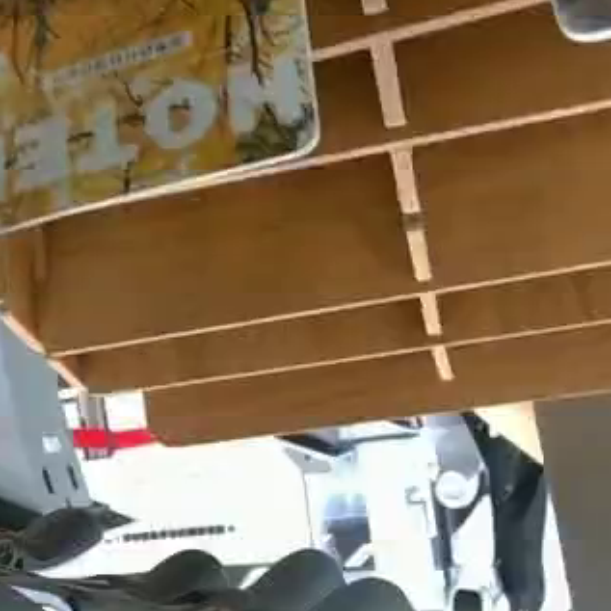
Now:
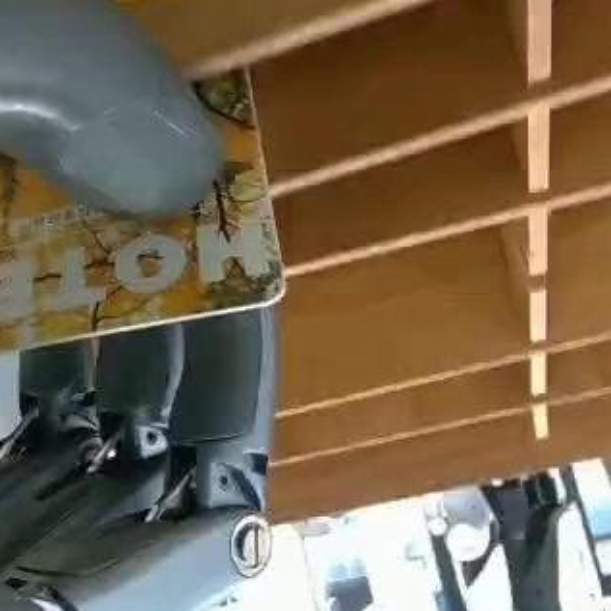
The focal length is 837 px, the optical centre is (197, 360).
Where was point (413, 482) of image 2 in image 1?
[323, 415]
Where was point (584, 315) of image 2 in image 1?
[471, 257]
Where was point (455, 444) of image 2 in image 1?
[361, 379]
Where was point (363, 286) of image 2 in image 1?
[264, 213]
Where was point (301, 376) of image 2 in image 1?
[195, 299]
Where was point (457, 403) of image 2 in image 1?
[355, 338]
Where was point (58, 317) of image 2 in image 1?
moved
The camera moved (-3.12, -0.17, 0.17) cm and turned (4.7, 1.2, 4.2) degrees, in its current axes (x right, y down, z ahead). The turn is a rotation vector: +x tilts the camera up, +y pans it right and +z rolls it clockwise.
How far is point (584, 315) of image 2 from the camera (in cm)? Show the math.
Match in image 1: (471, 257)
Lens distortion: small
With the camera's turn undone = (471, 257) rotated by (-4.7, -1.2, -4.2) degrees = (444, 308)
Parallax in x = 444 − 584 = -140 px
Pixels from centre = 444 − 197 = 247 px
Depth = (focal length × move right − pixels from centre × move ahead) / parallax = (837 × (-3.12) − 247 × 0.17) / (-140) = (-2611.44 − 41.99) / (-140) = -2653.43 / (-140) = 19.0 cm
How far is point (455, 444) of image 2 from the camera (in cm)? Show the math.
Match in image 1: (361, 379)
Lens distortion: small
With the camera's turn undone = (361, 379) rotated by (-4.7, -1.2, -4.2) degrees = (347, 436)
Parallax in x = 347 − 455 = -108 px
Pixels from centre = 347 − 197 = 150 px
Depth = (focal length × move right − pixels from centre × move ahead) / parallax = (837 × (-3.12) − 150 × 0.17) / (-108) = (-2611.44 − 25.5) / (-108) = -2636.94 / (-108) = 24.4 cm
